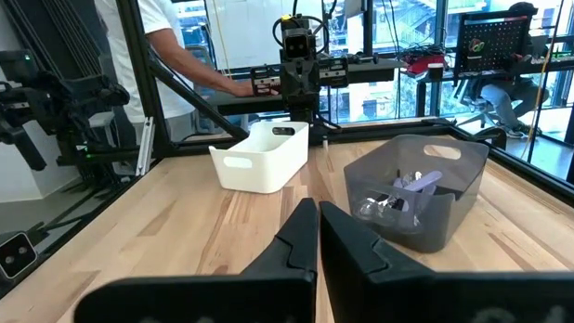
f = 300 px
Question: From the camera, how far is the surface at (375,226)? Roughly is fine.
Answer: 380 mm

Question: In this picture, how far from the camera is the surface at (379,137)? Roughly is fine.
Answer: 747 mm

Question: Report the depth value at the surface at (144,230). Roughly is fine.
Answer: 457 mm

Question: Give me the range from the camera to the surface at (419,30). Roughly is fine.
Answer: 3317 mm

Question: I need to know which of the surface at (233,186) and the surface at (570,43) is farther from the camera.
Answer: The surface at (570,43)

